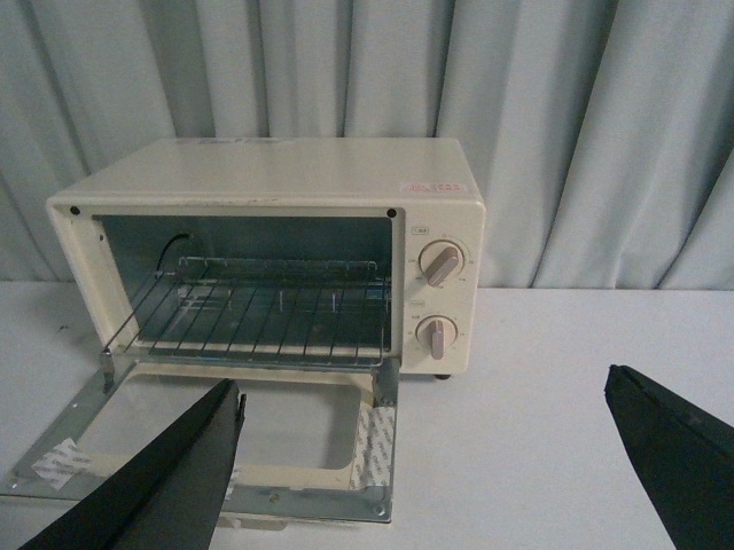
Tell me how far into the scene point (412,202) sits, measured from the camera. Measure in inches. Depth: 13.8in.
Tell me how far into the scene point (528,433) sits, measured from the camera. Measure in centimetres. That's 41.9cm.
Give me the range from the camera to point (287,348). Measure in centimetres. It's 45.2cm away.
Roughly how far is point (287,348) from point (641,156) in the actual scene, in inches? I get 17.3in.
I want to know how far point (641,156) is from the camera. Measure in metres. Around 0.504m.
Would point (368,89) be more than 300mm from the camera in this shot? Yes.
